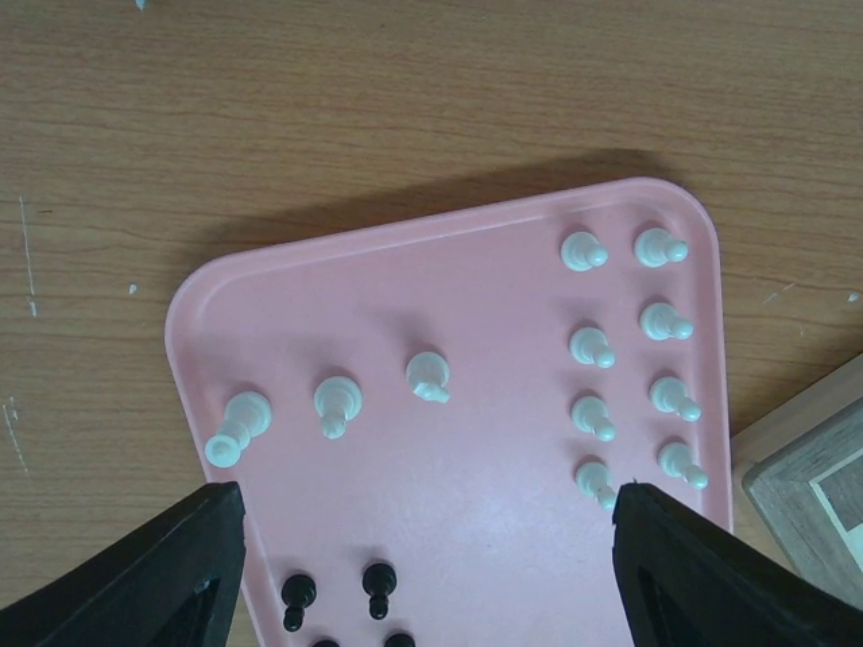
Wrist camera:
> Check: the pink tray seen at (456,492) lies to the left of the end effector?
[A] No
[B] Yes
A
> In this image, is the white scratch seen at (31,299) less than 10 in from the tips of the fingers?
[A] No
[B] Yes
B
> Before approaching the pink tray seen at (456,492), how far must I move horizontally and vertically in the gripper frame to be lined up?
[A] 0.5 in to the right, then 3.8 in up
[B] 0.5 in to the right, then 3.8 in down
B
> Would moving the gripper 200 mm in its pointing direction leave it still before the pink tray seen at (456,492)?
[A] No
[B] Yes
A
